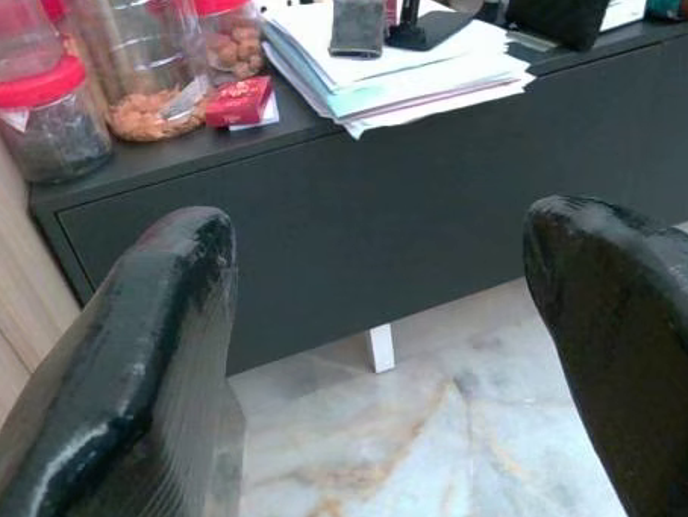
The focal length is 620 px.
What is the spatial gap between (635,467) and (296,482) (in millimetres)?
914

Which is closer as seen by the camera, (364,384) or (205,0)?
(205,0)

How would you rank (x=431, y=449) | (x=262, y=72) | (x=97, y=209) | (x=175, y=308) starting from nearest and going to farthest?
(x=175, y=308) → (x=97, y=209) → (x=262, y=72) → (x=431, y=449)

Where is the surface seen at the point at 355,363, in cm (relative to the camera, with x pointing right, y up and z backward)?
(1.8, -18.6, -108.9)

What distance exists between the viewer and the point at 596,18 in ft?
2.327

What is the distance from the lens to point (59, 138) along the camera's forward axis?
617mm

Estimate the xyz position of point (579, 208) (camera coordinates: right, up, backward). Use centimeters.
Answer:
(3.3, 0.7, -8.7)

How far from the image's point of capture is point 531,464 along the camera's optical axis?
0.907 m

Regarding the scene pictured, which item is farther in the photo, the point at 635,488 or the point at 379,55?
the point at 379,55

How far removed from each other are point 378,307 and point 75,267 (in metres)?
0.382

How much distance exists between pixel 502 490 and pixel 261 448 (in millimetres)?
372

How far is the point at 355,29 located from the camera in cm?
65.9

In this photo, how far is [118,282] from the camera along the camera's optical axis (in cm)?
6.7

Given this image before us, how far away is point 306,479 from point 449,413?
9.83 inches

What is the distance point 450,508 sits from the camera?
869mm

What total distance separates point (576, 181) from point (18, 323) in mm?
672

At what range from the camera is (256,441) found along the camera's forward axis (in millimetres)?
983

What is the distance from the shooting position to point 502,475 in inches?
35.40

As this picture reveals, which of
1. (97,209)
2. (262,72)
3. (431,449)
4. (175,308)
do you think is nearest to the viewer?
(175,308)

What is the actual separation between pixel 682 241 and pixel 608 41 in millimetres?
755

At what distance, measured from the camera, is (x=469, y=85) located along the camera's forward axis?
2.123 ft

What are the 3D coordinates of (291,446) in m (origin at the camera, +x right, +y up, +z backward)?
(-0.084, -0.299, -0.972)

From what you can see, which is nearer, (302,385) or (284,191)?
(284,191)
